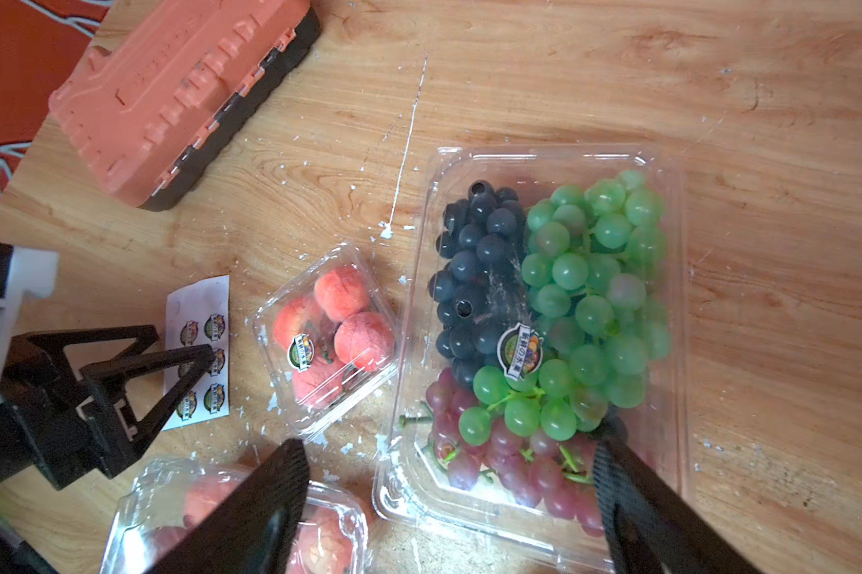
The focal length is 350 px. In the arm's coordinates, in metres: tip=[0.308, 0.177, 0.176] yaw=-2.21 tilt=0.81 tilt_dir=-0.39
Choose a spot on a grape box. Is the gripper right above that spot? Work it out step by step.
Grape box: pixel (551, 300)
Going straight down, the gripper lands at: (501, 418)
Error right in the picture ≈ 0.031 m
Error up in the picture ≈ 0.058 m
Picture right, in the arm's axes = (cos(yaw), sin(yaw)) = (cos(-2.21), sin(-2.21)) = (-0.597, -0.803)
Picture up, in the arm's axes = (-sin(yaw), cos(yaw)) = (0.803, -0.597)
Move = error right × picture right + error up × picture up = 0.031 × (-0.597, -0.803) + 0.058 × (0.803, -0.597) = (0.028, -0.060) m
New position = tip + move = (0.308, 0.177) + (0.028, -0.060) = (0.336, 0.117) m
Distance to move = √(0.028² + (-0.060)²) = 0.066 m
Lined up (within 0.02 m)? 0.066 ≥ 0.02, so no
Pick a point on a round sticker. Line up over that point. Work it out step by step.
Round sticker: pixel (519, 350)
Going straight down, the gripper lands at: (501, 418)
Error right in the picture ≈ 0.014 m
Error up in the picture ≈ 0.032 m
Picture right, in the arm's axes = (cos(yaw), sin(yaw)) = (cos(-2.21), sin(-2.21)) = (-0.597, -0.803)
Picture up, in the arm's axes = (-sin(yaw), cos(yaw)) = (0.803, -0.597)
Move = error right × picture right + error up × picture up = 0.014 × (-0.597, -0.803) + 0.032 × (0.803, -0.597) = (0.017, -0.030) m
New position = tip + move = (0.308, 0.177) + (0.017, -0.030) = (0.325, 0.147) m
Distance to move = √(0.017² + (-0.030)²) = 0.034 m
Lined up already (within 0.02 m)? 0.034 ≥ 0.02, so no
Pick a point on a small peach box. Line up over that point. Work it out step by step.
Small peach box: pixel (327, 337)
Going straight down, the gripper lands at: (501, 418)
Error right in the picture ≈ -0.128 m
Error up in the picture ≈ 0.046 m
Picture right, in the arm's axes = (cos(yaw), sin(yaw)) = (cos(-2.21), sin(-2.21)) = (-0.597, -0.803)
Picture up, in the arm's axes = (-sin(yaw), cos(yaw)) = (0.803, -0.597)
Move = error right × picture right + error up × picture up = -0.128 × (-0.597, -0.803) + 0.046 × (0.803, -0.597) = (0.113, 0.075) m
New position = tip + move = (0.308, 0.177) + (0.113, 0.075) = (0.421, 0.252) m
Distance to move = √(0.113² + 0.075²) = 0.136 m
Lined up already (within 0.02 m)? 0.136 ≥ 0.02, so no
